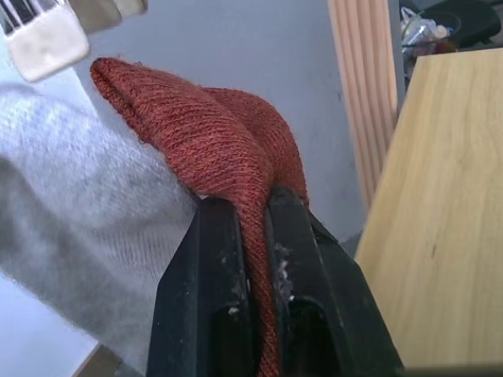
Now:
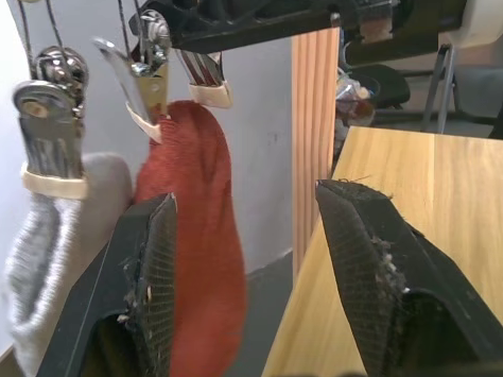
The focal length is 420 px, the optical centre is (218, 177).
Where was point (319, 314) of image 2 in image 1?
[388, 294]
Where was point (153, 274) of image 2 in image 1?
on the gripper
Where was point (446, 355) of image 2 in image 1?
on the gripper
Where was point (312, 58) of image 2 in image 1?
out of view
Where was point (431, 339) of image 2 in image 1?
on the gripper
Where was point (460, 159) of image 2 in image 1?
out of view
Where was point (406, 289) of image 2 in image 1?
on the gripper
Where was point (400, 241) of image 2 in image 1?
on the gripper
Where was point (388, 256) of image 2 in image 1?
on the gripper
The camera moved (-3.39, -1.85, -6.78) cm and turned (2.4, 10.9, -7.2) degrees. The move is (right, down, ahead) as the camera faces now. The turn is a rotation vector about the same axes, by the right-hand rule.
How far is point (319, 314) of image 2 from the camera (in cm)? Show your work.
In image 1: (388, 294)
Lens distortion: small
With the camera's turn undone = (388, 294) rotated by (-2.4, -10.9, 7.2) degrees = (286, 321)
Shift in x = 286 − 319 = -33 px
Pixels from centre = 286 − 218 = 68 px
Depth = (focal length × move right − pixels from centre × move ahead) / shift = (420 × (-3.39) − 68 × (-6.78)) / (-33) = (-1423.8 − (-461.04)) / (-33) = -962.76 / (-33) = 29.2 cm
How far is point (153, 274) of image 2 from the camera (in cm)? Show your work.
In image 1: it moves with the camera, so can't triangulate
Depth by eye ≈ 7.6 cm
